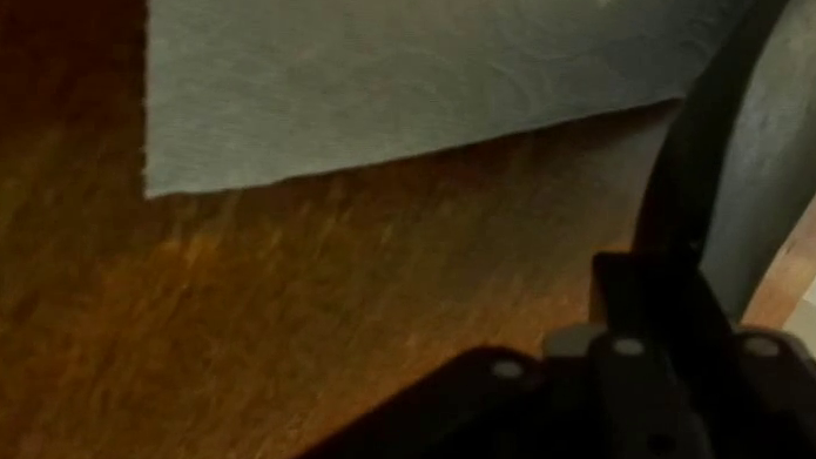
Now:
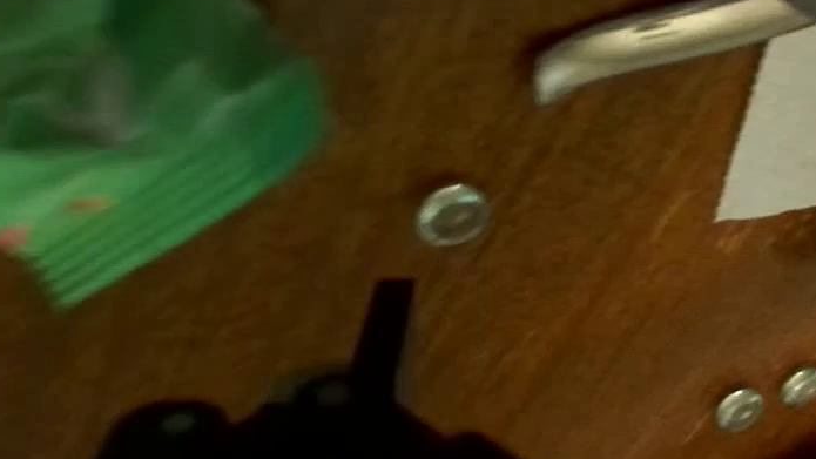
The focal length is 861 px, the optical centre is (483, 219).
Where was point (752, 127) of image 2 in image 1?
out of view
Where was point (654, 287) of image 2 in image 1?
[40, 333]
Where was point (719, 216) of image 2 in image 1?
[152, 182]
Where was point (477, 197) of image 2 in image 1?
out of view
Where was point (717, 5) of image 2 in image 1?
out of view
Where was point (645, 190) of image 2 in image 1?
out of view
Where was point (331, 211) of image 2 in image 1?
out of view
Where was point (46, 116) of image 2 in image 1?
out of view
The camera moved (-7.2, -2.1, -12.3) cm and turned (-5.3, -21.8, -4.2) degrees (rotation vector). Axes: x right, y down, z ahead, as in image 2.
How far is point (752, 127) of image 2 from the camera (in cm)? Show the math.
Same point in image 1: out of view, so can't triangulate
Depth by eye ~ 25.3 cm
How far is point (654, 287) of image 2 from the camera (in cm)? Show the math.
Same point in image 1: (40, 333)
Lens distortion: small
Corrected for the turn = (40, 333) rotated by (5.3, 21.8, 4.2) degrees = (399, 226)
Disparity in x = 399 - 654 = -255 px
Pixels from centre = 399 - 483 = -84 px
Depth = (focal length * move right - pixels from centre * move ahead) / disparity = (861 * (-7.2) - (-84) * (-12.3)) / (-255) = (-6199.2 - 1033.2) / (-255) = -7232.4 / (-255) = 28.4 cm
